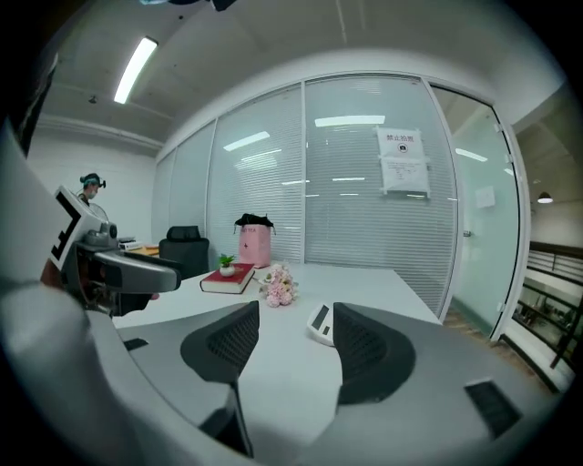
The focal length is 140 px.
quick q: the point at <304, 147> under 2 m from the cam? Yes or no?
yes
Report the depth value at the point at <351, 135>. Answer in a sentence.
Seen from the camera, the point at <351, 135> lies at a depth of 0.828 m.
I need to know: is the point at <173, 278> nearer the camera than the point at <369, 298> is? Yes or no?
yes
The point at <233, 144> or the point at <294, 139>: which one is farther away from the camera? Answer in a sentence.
Between the point at <233, 144> and the point at <294, 139>, the greater distance from the camera belongs to the point at <233, 144>.
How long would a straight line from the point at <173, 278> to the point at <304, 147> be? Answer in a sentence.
Going straight from the point at <173, 278> to the point at <304, 147> covers 1.101 m.
